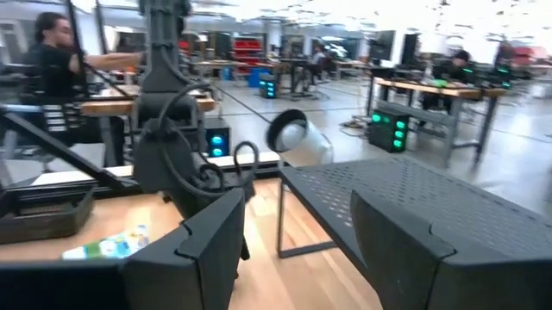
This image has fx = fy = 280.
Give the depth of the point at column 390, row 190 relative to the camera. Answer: 0.342 metres.
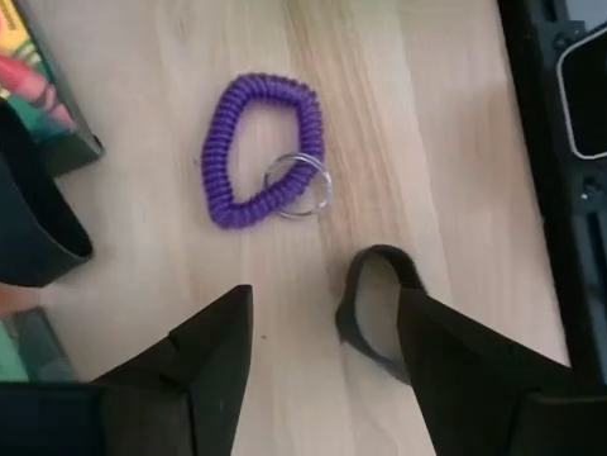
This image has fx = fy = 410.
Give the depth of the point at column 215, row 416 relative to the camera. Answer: 0.071 metres.
